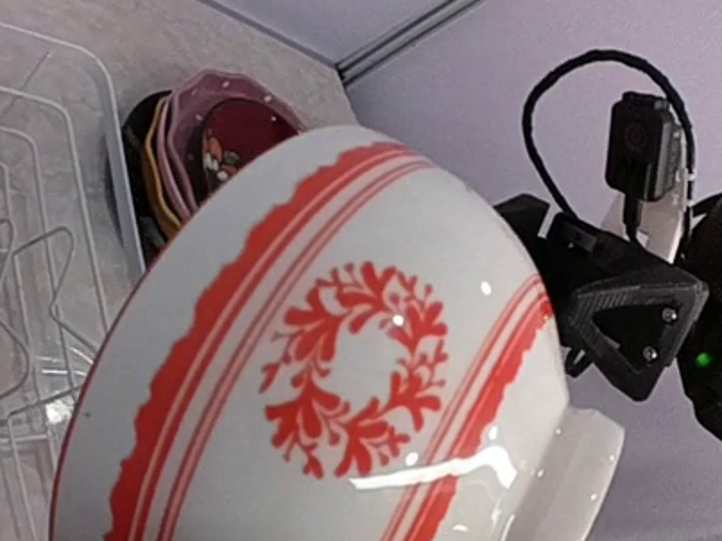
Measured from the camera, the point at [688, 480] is seventy centimetres away.
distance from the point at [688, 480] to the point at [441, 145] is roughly fifty-seven centimetres
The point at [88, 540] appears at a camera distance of seven centimetres.
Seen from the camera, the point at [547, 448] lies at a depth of eight centimetres.
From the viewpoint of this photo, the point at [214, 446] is seven centimetres away.
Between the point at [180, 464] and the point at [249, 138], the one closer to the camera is the point at [180, 464].
